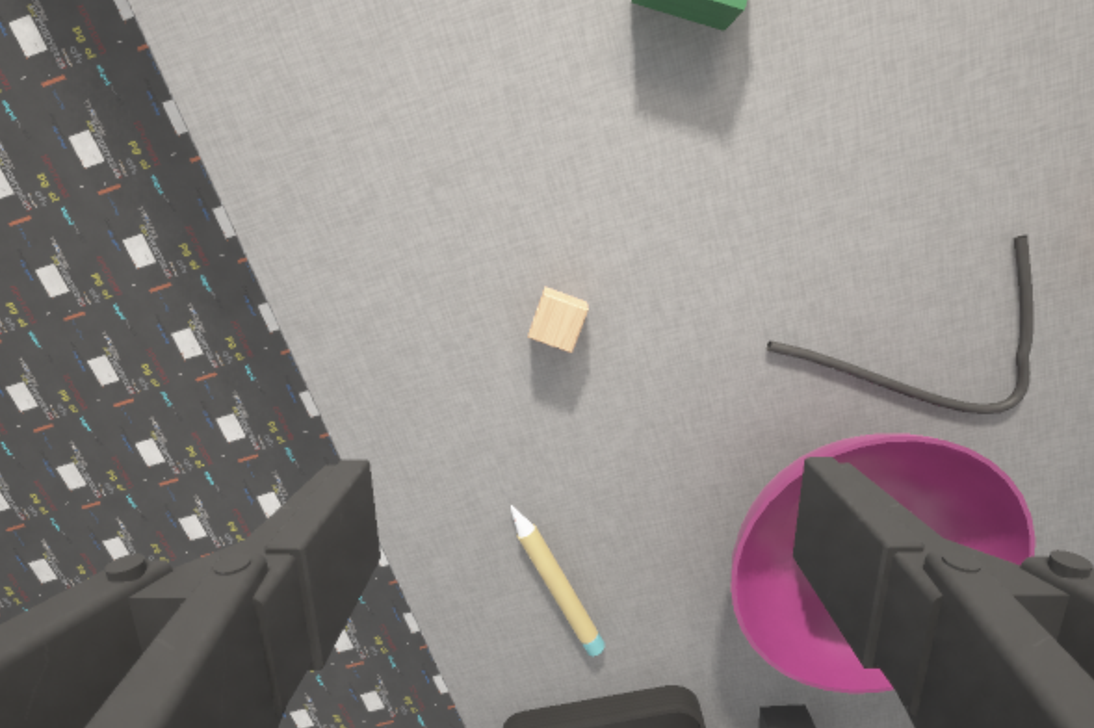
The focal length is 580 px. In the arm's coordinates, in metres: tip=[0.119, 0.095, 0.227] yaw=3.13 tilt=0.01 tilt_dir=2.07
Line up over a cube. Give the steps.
Cube: at (558, 320)
Going straight down, the gripper lands at: (573, 313)
Error right in the picture: about -0.008 m
Error up in the picture: about -0.004 m
Picture right, in the arm's axes = (cos(yaw), sin(yaw)) = (cos(3.13), sin(3.13)) = (-1.000, 0.012)
Picture up, in the arm's axes = (-sin(yaw), cos(yaw)) = (-0.012, -1.000)
Move = error right * picture right + error up * picture up = -0.008 * (-1.000, 0.012) + (-0.004) * (-0.012, -1.000) = (0.008, 0.004) m
Goal = tip + move = (0.119, 0.095) + (0.008, 0.004) = (0.127, 0.099) m
Length of the move = sqrt(0.008^2 + 0.004^2) = 0.009 m
Lined up to begin with (within 0.02 m)? 0.009 < 0.02, so yes
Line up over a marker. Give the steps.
Marker: at (558, 584)
Going straight down, the gripper lands at: (573, 313)
Error right in the picture: about -0.012 m
Error up in the picture: about -0.192 m
Picture right, in the arm's axes = (cos(yaw), sin(yaw)) = (cos(3.13), sin(3.13)) = (-1.000, 0.012)
Picture up, in the arm's axes = (-sin(yaw), cos(yaw)) = (-0.012, -1.000)
Move = error right * picture right + error up * picture up = -0.012 * (-1.000, 0.012) + (-0.192) * (-0.012, -1.000) = (0.014, 0.192) m
Goal = tip + move = (0.119, 0.095) + (0.014, 0.192) = (0.133, 0.287) m
Length of the move = sqrt(0.014^2 + 0.192^2) = 0.193 m
Lined up to begin with (within 0.02 m)? 0.193 >= 0.02, so no
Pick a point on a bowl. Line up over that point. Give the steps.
Bowl: at (914, 478)
Going straight down, the gripper lands at: (573, 313)
Error right in the picture: about 0.224 m
Error up in the picture: about -0.114 m
Picture right, in the arm's axes = (cos(yaw), sin(yaw)) = (cos(3.13), sin(3.13)) = (-1.000, 0.012)
Picture up, in the arm's axes = (-sin(yaw), cos(yaw)) = (-0.012, -1.000)
Move = error right * picture right + error up * picture up = 0.224 * (-1.000, 0.012) + (-0.114) * (-0.012, -1.000) = (-0.223, 0.117) m
Goal = tip + move = (0.119, 0.095) + (-0.223, 0.117) = (-0.104, 0.212) m
Length of the move = sqrt((-0.223)^2 + 0.117^2) = 0.252 m
Lined up to begin with (within 0.02 m)? 0.252 >= 0.02, so no
